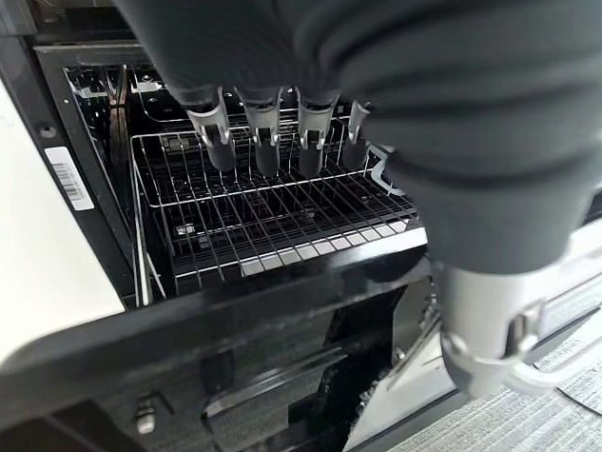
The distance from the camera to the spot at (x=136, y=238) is 25.1 centimetres.
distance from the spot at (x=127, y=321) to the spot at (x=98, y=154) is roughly 21.4 centimetres
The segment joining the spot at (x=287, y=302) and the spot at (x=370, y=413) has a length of 12.8 centimetres.
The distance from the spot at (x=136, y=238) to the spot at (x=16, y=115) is 11.4 centimetres.
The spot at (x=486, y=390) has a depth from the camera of 7.9 centimetres.
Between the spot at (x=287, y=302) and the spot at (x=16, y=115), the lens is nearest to the spot at (x=287, y=302).
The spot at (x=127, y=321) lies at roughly 9.4 centimetres from the camera.
